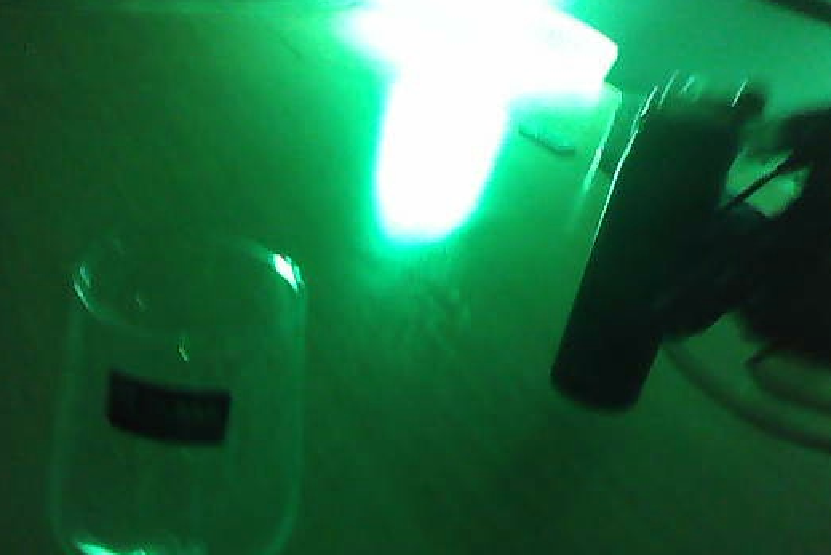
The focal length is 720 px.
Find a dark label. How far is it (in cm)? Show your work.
Position in the image: (189, 416)
Edges: (107, 400), (226, 421)
Apparent span = sqrt((226 - 107)^2 + (421 - 400)^2) = 121 px
Real span ≈ 2.9 cm
Distance = focal length * real span / apparent span = 720 * 2.9 / 121 = 17.3 cm
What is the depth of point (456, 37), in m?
1.516
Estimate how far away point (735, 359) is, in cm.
68.1
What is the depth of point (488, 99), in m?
1.190
